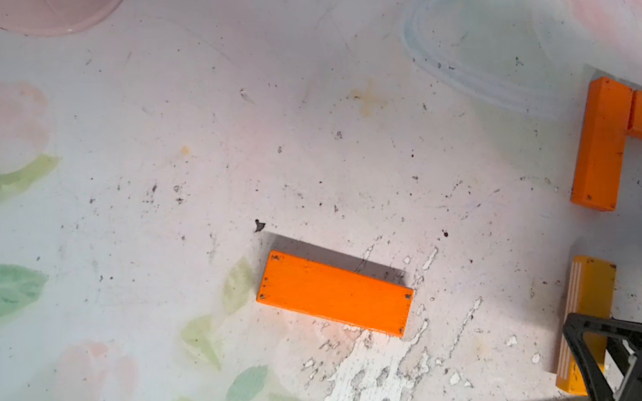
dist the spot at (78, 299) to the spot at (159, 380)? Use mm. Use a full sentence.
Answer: The real-world distance between the spot at (78, 299) and the spot at (159, 380) is approximately 59 mm.
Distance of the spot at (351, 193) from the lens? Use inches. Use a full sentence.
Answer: The camera is separated from the spot at (351, 193) by 10.7 in.
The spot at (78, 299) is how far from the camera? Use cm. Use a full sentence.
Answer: Seen from the camera, the spot at (78, 299) lies at a depth of 25.4 cm.
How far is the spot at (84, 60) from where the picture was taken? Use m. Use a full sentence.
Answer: The spot at (84, 60) is at a depth of 0.261 m.
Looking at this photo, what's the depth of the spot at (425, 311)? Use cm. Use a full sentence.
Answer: Along the camera's viewing axis, the spot at (425, 311) is 27.3 cm out.
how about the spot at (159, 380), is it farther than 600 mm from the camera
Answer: No.
